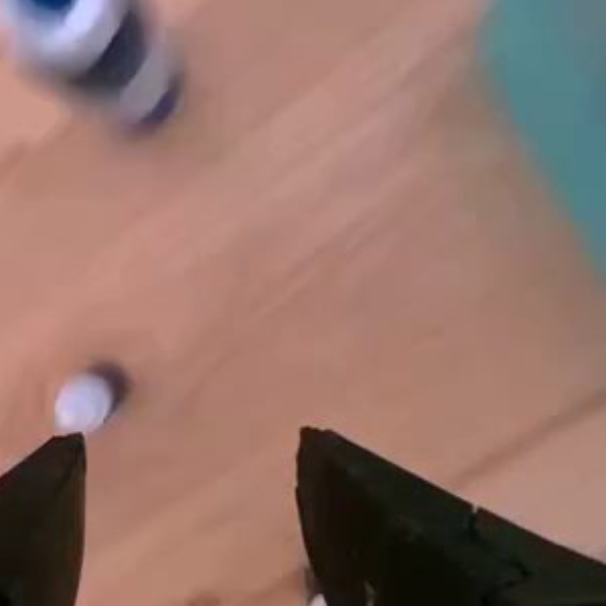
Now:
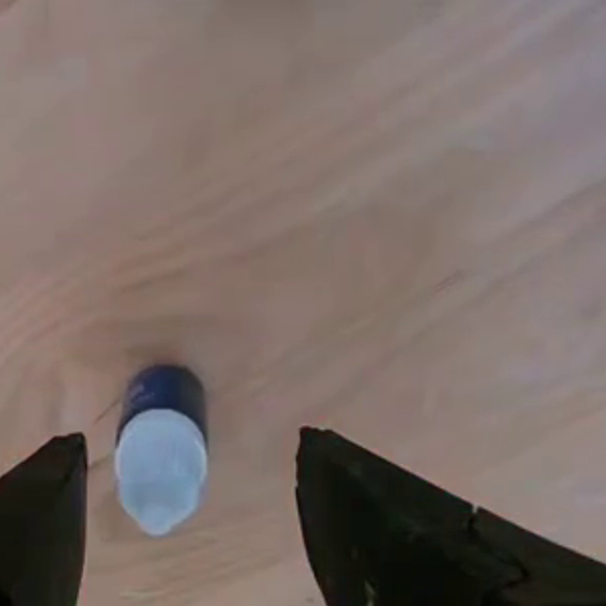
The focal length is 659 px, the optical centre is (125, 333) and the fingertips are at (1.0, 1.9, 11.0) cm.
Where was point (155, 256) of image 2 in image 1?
[97, 297]
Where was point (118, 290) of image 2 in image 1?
[79, 319]
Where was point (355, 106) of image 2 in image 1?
[191, 209]
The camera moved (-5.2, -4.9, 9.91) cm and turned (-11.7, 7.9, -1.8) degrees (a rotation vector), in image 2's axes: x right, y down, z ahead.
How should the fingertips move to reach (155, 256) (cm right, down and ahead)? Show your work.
In image 1: (97, 297)
Lens distortion: small
Corrected for the turn = (97, 297) rotated by (11.7, -7.9, 1.8) degrees = (5, 154)
Parallax in x = 5 - 155 = -150 px
Pixels from centre = 5 - 125 = -120 px
Depth = (focal length * move right - pixels from centre * move ahead) / parallax = (659 * (-5.2) - (-120) * 9.91) / (-150) = (-3426.8 - (-1189.2)) / (-150) = -2237.6 / (-150) = 14.9 cm
Right of the camera = (x - centre x) * depth / focal length = (155 - 125) * 14.9 / 659 = 0.7 cm
Down from the camera = (y - centre y) * depth / focal length = (256 - 333) * 14.9 / 659 = -1.7 cm
Offset = (right, down, depth) - fingertips = (0.7, -1.7, 14.9) - (1.0, 1.9, 11.0) = (-0.3, -3.6, 3.9) cm
Is that point where the fingertips would close? no
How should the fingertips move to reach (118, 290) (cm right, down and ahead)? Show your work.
In image 1: (79, 319)
Lens distortion: small
Corrected for the turn = (79, 319) rotated by (11.7, -7.9, 1.8) degrees = (-14, 177)
Parallax in x = -14 - 118 = -132 px
Pixels from centre = -14 - 125 = -139 px
Depth = (focal length * move right - pixels from centre * move ahead) / parallax = (659 * (-5.2) - (-139) * 9.91) / (-132) = (-3426.8 - (-1377.49)) / (-132) = -2049.31 / (-132) = 15.5 cm
Right of the camera = (x - centre x) * depth / focal length = (118 - 125) * 15.5 / 659 = -0.2 cm
Down from the camera = (y - centre y) * depth / focal length = (290 - 333) * 15.5 / 659 = -1.0 cm
Offset = (right, down, depth) - fingertips = (-0.2, -1.0, 15.5) - (1.0, 1.9, 11.0) = (-1.2, -2.9, 4.5) cm
Is that point where the fingertips would close? no
